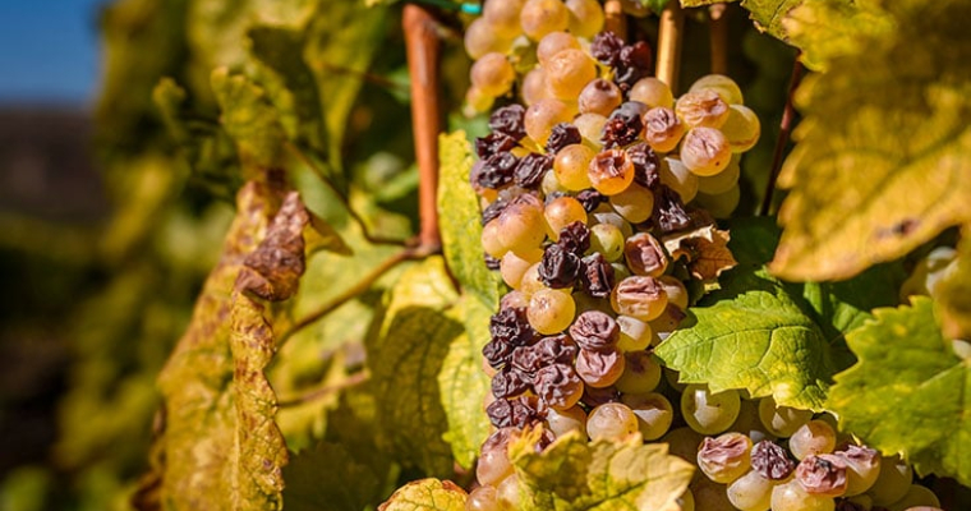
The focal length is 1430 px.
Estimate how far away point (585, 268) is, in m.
0.358
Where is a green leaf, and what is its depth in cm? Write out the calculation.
Location: (415, 367)
Edges: (413, 464), (418, 265)
Apparent size = √((418 − 413)² + (464 − 265)²) = 199 px
Real size ≈ 6.2 cm
Depth = focal length × real size ÷ apparent size = 1430 × 6.2 ÷ 199 = 44.6 cm
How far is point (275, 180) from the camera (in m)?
0.491
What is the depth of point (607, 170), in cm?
35.6
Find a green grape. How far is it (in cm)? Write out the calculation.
Location: (782, 418)
Edges: (759, 411), (806, 422)
Apparent size = √((806 − 759)² + (422 − 411)²) = 48 px
Real size ≈ 1.2 cm
Depth = focal length × real size ÷ apparent size = 1430 × 1.2 ÷ 48 = 35.8 cm
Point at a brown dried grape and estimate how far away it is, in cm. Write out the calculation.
Location: (639, 298)
Edges: (611, 295), (666, 299)
Apparent size = √((666 − 611)² + (299 − 295)²) = 55 px
Real size ≈ 1.4 cm
Depth = focal length × real size ÷ apparent size = 1430 × 1.4 ÷ 55 = 36.4 cm
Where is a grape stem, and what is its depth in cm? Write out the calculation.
Location: (782, 138)
Edges: (764, 215), (797, 55)
Apparent size = √((797 − 764)² + (215 − 55)²) = 163 px
Real size ≈ 4.6 cm
Depth = focal length × real size ÷ apparent size = 1430 × 4.6 ÷ 163 = 40.4 cm
